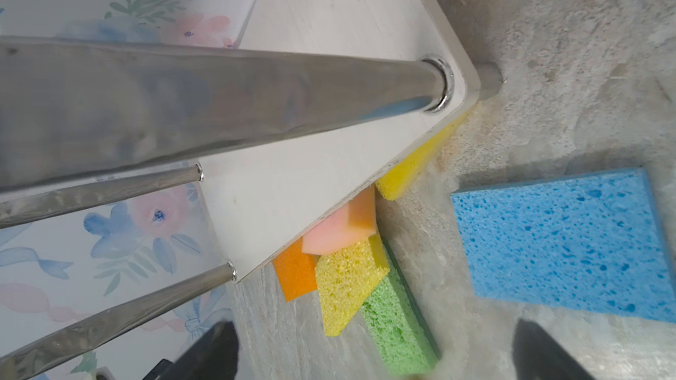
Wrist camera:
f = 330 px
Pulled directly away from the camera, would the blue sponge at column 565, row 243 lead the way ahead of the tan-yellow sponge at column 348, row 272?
no

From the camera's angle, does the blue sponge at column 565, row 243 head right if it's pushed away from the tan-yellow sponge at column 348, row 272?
yes

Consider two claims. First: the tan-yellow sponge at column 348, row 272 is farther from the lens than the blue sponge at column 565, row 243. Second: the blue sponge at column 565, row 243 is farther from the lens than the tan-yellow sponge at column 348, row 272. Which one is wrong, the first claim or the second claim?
the second claim

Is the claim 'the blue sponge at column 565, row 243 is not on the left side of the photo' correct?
yes

